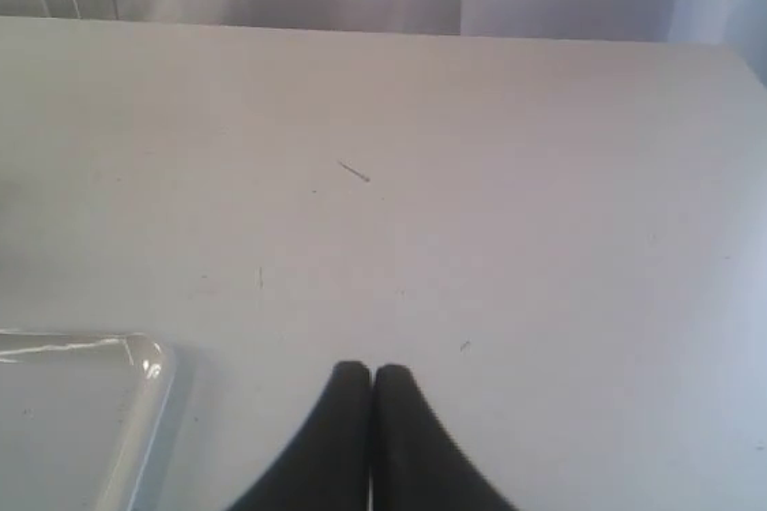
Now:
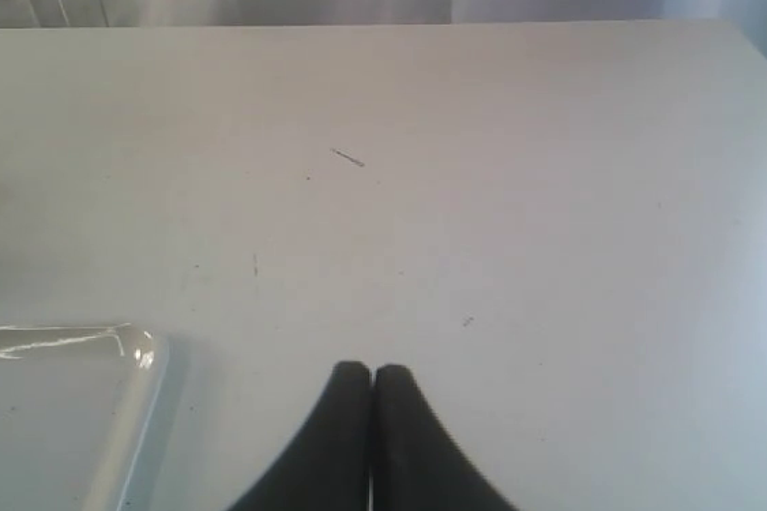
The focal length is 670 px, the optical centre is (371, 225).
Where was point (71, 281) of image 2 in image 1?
[81, 284]
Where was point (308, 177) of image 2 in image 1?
[314, 189]
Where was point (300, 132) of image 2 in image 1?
[308, 142]
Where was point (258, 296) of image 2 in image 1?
[263, 309]
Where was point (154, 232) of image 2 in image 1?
[163, 238]
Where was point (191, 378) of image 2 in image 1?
[196, 388]
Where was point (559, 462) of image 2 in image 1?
[547, 490]
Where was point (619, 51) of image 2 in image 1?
[623, 74]
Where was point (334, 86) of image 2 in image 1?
[342, 95]
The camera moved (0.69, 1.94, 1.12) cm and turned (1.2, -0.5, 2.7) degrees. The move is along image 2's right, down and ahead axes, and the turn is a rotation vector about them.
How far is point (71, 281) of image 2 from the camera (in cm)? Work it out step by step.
Match in image 1: (81, 284)
Lens distortion: small
Corrected for the turn = (81, 284) rotated by (-1.2, 0.5, -2.7) degrees = (91, 311)
Shift in y = 311 - 281 = 30 px
Pixels from centre = 311 - 225 = 86 px
Depth = (focal length * move down - pixels from centre * move ahead) / shift = (670 * 1.94 - 86 * 1.12) / 30 = (1299.8 - 96.32) / 30 = 1203.48 / 30 = 40.1 cm
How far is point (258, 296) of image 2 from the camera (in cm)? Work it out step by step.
Match in image 1: (263, 309)
Lens distortion: small
Corrected for the turn = (263, 309) rotated by (-1.2, 0.5, -2.7) degrees = (273, 328)
Shift in y = 328 - 296 = 32 px
Pixels from centre = 328 - 225 = 103 px
Depth = (focal length * move down - pixels from centre * move ahead) / shift = (670 * 1.94 - 103 * 1.12) / 32 = (1299.8 - 115.36) / 32 = 1184.44 / 32 = 37.0 cm
